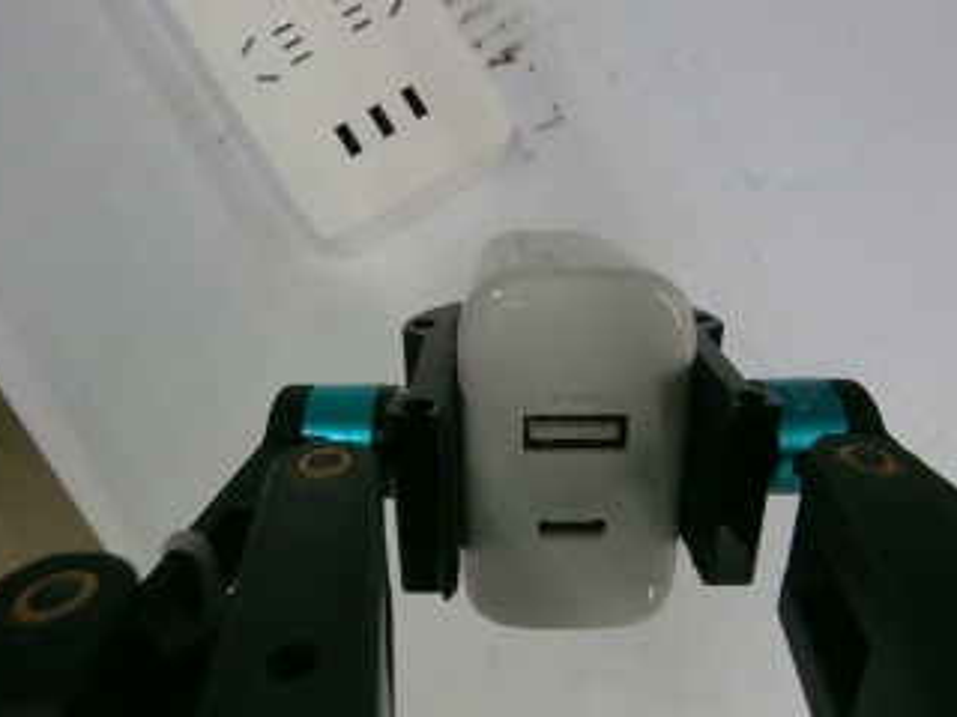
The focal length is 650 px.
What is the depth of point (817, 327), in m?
0.283
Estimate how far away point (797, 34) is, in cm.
28.6
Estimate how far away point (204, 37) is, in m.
0.229
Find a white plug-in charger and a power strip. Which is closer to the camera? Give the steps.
White plug-in charger: pixel (575, 327), depth ≈ 9.1 cm
Power strip: pixel (363, 97), depth ≈ 23.4 cm
Depths: 9.1 < 23.4
Closer to the camera: white plug-in charger
